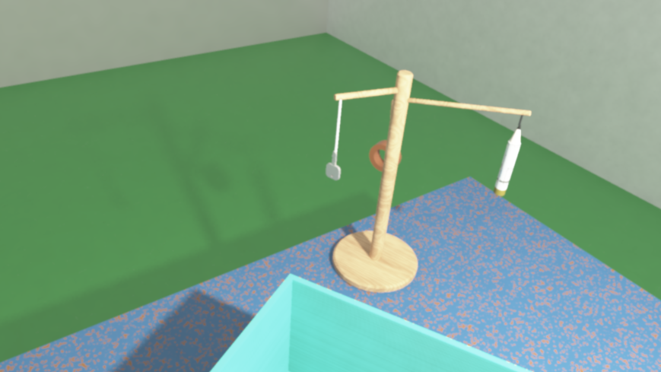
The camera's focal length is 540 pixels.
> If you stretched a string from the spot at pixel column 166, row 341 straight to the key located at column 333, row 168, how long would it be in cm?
Roughly 33.0 centimeters.
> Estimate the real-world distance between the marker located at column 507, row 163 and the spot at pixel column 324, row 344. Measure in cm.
About 31.7 centimeters apart.
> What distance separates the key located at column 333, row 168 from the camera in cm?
Somewhere near 74.4 centimeters.
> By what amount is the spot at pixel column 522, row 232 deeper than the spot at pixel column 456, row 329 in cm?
The gap is 20.5 centimeters.
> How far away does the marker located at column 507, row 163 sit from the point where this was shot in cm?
67.1 centimeters.
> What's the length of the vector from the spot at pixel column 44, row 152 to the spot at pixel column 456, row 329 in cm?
roughly 243.1 centimeters
